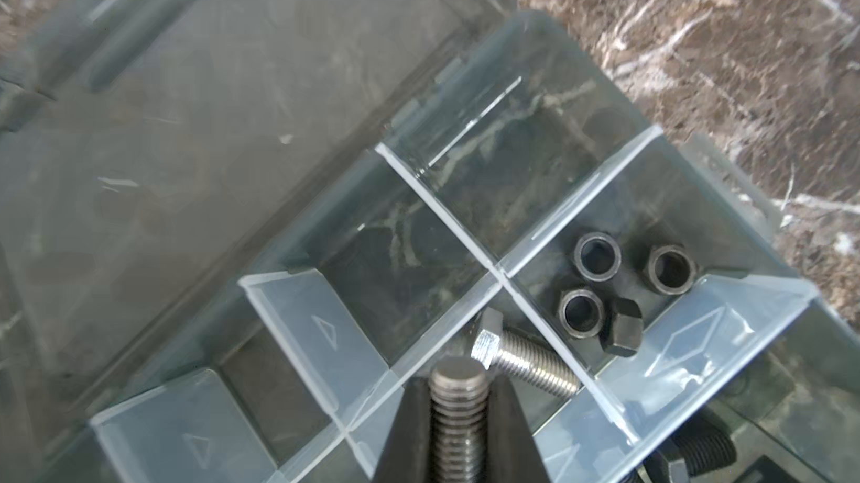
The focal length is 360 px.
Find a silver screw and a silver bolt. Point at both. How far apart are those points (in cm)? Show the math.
Silver screw: pixel (459, 383), depth ≈ 8.3 cm
Silver bolt: pixel (501, 348), depth ≈ 15.4 cm
Difference across the image ≈ 2.8 cm
Depth difference = 15.4 - 8.3 = 7.1 cm
Distance = √(difference across the image² + depth difference²) = √(2.8² + 7.1²) = 7.6 cm
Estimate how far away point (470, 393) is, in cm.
8.3
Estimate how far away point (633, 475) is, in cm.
14.8
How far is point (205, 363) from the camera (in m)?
0.180
